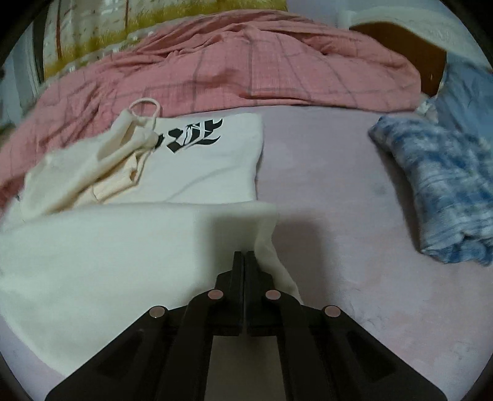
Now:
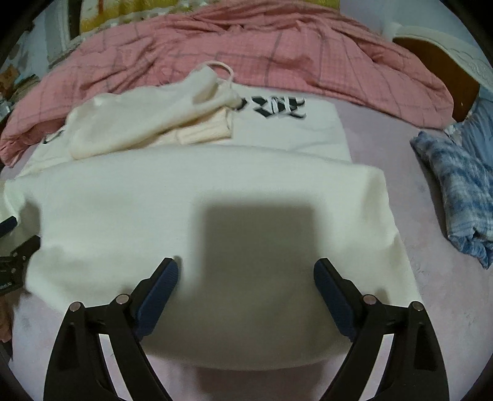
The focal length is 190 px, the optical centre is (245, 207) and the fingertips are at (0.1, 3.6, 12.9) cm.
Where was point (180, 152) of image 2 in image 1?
[77, 216]
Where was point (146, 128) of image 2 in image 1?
[66, 190]
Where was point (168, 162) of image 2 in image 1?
[70, 227]
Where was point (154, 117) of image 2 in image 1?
[72, 179]
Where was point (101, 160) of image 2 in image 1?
[33, 227]
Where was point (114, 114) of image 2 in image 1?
[49, 177]
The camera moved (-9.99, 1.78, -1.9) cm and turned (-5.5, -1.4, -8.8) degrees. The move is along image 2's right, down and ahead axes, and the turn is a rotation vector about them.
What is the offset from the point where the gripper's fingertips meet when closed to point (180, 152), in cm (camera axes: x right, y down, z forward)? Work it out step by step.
Same point in image 1: (77, 216)
Lens distortion: too large to triangulate
Estimated depth ≈ 14.5 cm
Right of the camera ≈ -5.3 cm
Down from the camera ≈ -4.6 cm
Offset = (right, down, depth) − fingertips = (-5.3, -4.6, 14.5) − (0.1, 3.6, 12.9) = (-5.4, -8.2, 1.6) cm
Between the fingers? no
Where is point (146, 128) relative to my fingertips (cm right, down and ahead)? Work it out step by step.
Same point in image 1: (66, 190)
Lens distortion: too large to triangulate
Estimated depth ≈ 16.8 cm
Right of the camera ≈ -10.5 cm
Down from the camera ≈ -8.3 cm
Offset = (right, down, depth) − fingertips = (-10.5, -8.3, 16.8) − (0.1, 3.6, 12.9) = (-10.6, -11.9, 3.9) cm
Between the fingers? no
